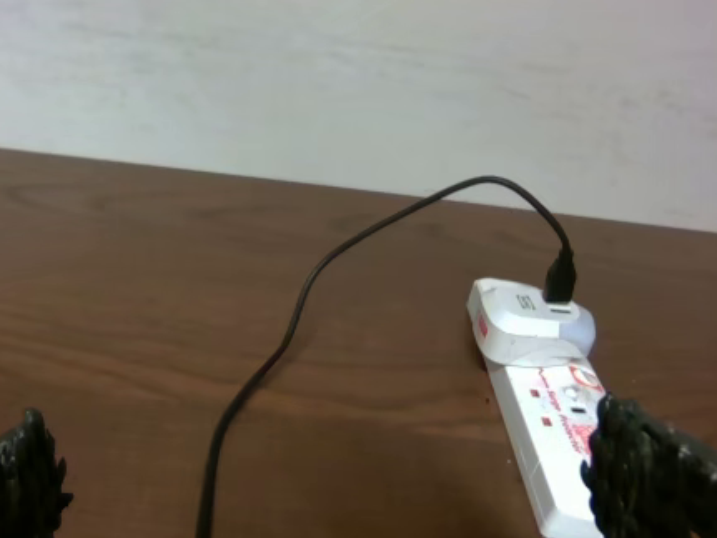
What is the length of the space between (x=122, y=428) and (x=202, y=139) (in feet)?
1.256

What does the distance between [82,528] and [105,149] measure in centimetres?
46.8

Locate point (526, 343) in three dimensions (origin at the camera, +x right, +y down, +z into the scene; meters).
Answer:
(0.105, 0.047, 0.349)

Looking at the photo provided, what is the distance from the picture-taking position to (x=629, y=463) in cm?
8.4

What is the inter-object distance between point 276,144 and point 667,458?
55.9 cm

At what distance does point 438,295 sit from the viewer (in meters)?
0.453

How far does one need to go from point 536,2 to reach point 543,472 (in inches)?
17.32

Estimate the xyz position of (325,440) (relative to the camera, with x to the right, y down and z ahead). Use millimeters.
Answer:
(-20, 98, 307)

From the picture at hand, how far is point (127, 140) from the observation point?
59.1cm

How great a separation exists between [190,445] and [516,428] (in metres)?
0.189

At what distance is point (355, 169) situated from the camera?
0.613 m

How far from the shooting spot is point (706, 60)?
1.848 ft

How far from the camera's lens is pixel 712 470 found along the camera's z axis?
7.1 centimetres

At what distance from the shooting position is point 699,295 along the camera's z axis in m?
0.506

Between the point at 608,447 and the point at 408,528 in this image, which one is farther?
the point at 408,528

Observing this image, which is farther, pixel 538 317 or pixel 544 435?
pixel 538 317

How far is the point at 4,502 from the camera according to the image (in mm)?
75

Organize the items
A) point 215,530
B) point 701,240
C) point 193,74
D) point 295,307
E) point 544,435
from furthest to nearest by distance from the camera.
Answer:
point 701,240, point 193,74, point 295,307, point 544,435, point 215,530

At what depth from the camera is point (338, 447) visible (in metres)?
0.304

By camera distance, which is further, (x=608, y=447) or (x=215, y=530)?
(x=215, y=530)

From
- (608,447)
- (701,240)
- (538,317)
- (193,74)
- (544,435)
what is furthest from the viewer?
(701,240)

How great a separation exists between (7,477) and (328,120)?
0.542 metres

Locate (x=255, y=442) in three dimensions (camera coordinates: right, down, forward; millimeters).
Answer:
(-58, 97, 299)
